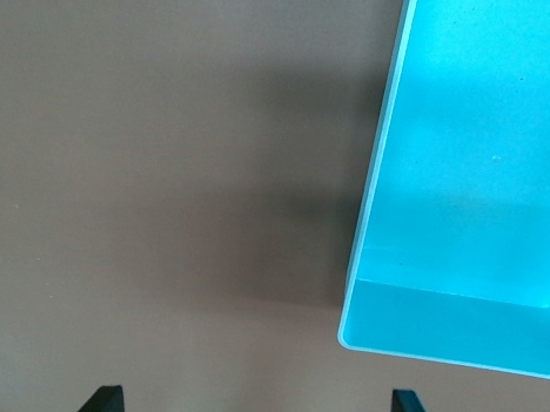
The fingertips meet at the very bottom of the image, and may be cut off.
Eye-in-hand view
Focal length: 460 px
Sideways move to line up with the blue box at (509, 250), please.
23.3cm right
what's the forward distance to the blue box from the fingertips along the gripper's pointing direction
Around 29.3cm
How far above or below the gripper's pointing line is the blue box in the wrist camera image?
1.0cm up
